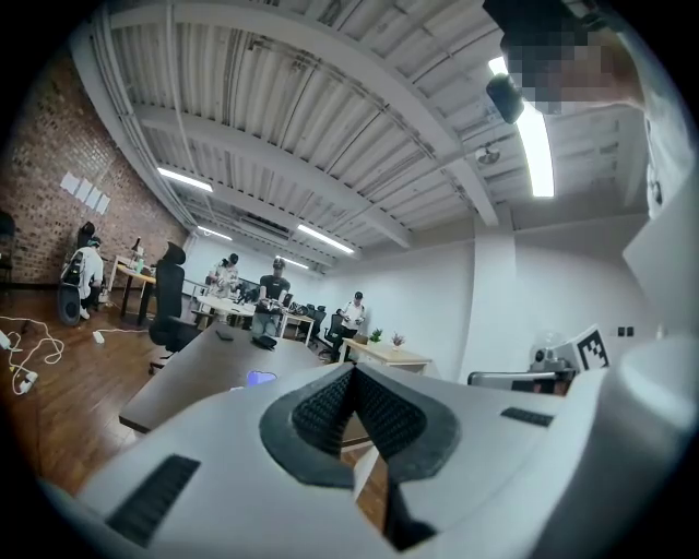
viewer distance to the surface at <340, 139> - 1.63 metres.
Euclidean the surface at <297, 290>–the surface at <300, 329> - 1.58 metres.
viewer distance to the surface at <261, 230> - 4.04 metres.
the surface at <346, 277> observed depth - 4.82 metres.
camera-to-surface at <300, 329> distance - 4.74 metres.
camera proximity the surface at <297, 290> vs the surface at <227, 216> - The surface at <227, 216>.
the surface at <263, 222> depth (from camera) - 4.17 metres.
